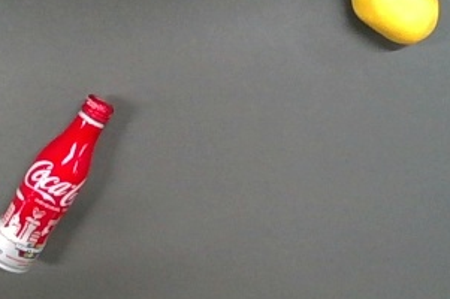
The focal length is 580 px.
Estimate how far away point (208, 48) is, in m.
0.557
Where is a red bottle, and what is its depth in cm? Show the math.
Pixel: (57, 174)
Edges: (1, 266), (102, 100)
Apparent span = √((102 − 1)² + (266 − 100)²) = 194 px
Real span ≈ 19.0 cm
Depth = focal length × real span ÷ apparent span = 580 × 19.0 ÷ 194 = 56.8 cm
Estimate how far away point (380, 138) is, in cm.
57.0
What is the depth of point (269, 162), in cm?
57.9
